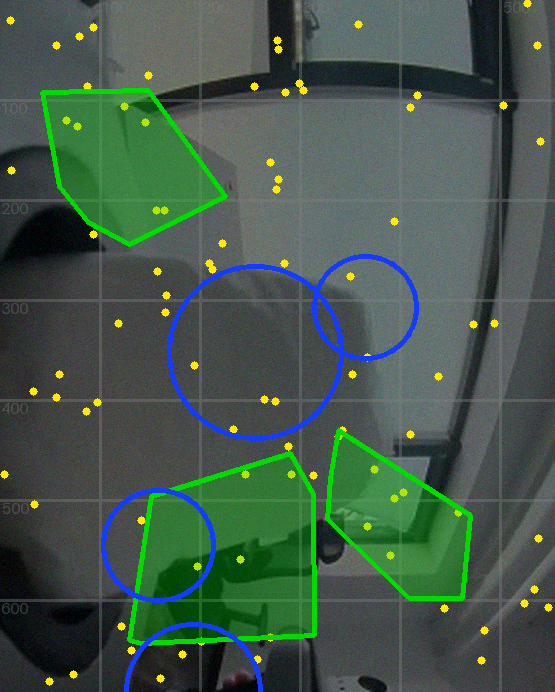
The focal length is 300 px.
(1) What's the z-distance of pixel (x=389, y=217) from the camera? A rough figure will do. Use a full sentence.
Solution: Seen from the camera, pixel (x=389, y=217) lies at a depth of 4 feet.
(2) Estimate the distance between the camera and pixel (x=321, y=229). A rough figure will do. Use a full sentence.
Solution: The image puts pixel (x=321, y=229) at a depth of 4 feet.
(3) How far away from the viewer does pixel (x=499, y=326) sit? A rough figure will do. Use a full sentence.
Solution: The camera sees pixel (x=499, y=326) at a depth of 4 feet.
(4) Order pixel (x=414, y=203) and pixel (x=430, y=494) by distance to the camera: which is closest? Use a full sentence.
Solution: In the comparison between pixel (x=414, y=203) and pixel (x=430, y=494), the closer to the camera is pixel (x=414, y=203).
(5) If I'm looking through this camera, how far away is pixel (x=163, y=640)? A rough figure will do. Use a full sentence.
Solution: The estimated depth of pixel (x=163, y=640) from the camera is 4 feet.
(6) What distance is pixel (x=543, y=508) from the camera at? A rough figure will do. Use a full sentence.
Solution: Seen from the camera, pixel (x=543, y=508) lies at a depth of 3 feet.
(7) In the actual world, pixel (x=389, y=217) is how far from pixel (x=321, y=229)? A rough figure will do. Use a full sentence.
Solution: Measured point to point, pixel (x=389, y=217) and pixel (x=321, y=229) are 1 foot apart.
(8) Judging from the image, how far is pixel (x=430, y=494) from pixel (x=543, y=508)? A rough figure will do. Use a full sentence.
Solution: The real-world distance between pixel (x=430, y=494) and pixel (x=543, y=508) is approximately 3 feet.
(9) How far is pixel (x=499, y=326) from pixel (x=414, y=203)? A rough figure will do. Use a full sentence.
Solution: As the crow flies, pixel (x=499, y=326) to pixel (x=414, y=203) is 2 feet.
